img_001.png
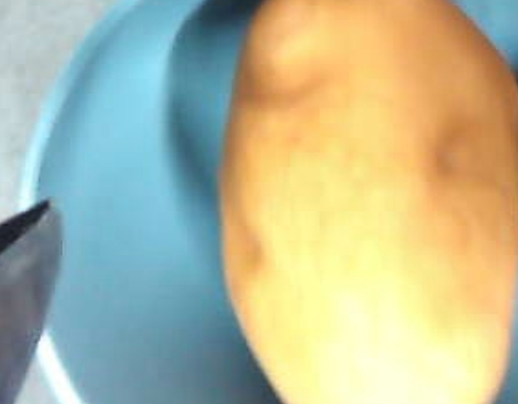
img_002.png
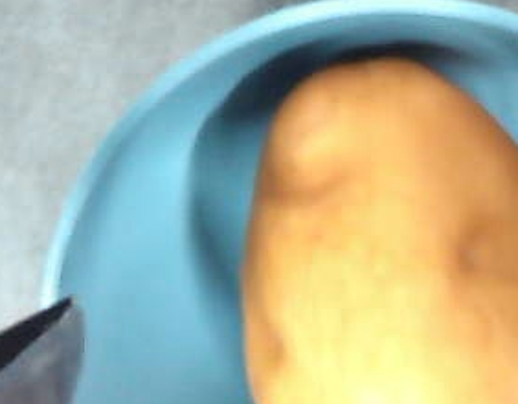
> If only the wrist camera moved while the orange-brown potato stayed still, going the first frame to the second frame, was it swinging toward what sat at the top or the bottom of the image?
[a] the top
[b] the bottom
a
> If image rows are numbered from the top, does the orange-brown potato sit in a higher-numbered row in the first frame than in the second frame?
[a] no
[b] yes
a
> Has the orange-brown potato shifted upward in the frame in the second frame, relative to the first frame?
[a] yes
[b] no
b
